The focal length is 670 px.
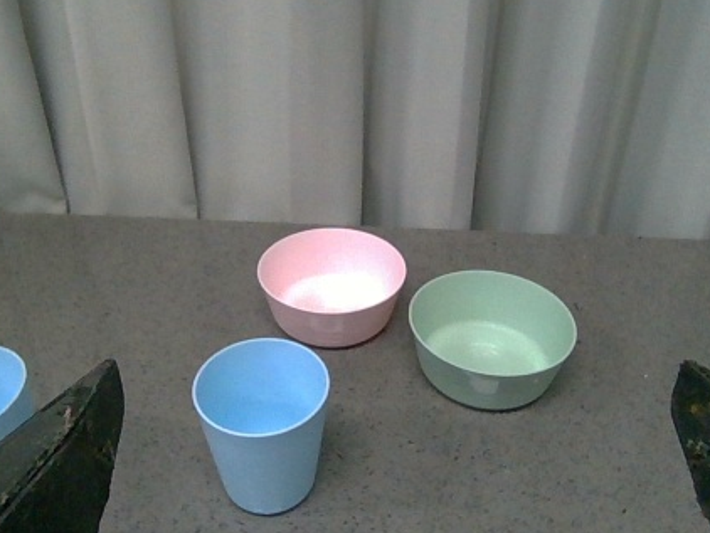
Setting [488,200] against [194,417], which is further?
[488,200]

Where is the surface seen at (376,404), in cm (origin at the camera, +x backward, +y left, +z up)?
(-48.1, -1.5, -9.7)

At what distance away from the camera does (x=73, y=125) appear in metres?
0.647

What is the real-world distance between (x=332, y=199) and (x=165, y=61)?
20.6cm

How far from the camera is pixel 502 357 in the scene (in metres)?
0.521

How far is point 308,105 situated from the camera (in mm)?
604

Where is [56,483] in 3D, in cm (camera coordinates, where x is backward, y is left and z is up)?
(-7.9, 3.5, -2.6)

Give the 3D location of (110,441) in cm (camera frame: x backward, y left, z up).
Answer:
(-9.4, 3.4, -2.5)

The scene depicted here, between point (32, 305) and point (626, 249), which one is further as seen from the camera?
point (626, 249)

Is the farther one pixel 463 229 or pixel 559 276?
pixel 463 229

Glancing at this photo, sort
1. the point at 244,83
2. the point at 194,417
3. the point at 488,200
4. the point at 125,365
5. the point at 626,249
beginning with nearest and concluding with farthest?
the point at 194,417
the point at 125,365
the point at 244,83
the point at 626,249
the point at 488,200

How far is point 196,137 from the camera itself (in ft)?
2.127

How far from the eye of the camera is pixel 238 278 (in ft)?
1.987

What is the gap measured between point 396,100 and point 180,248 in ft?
0.825

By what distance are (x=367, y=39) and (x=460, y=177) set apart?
0.161m

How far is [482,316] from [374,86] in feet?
0.795

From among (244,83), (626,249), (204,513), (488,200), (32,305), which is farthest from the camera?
(488,200)

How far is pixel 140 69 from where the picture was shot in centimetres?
58.6

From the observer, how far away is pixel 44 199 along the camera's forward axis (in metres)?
0.691

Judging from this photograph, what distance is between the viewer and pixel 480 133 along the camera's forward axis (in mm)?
652

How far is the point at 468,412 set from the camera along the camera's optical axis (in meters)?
0.475

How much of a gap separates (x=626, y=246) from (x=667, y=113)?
0.437ft

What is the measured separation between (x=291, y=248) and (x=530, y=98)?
10.74 inches
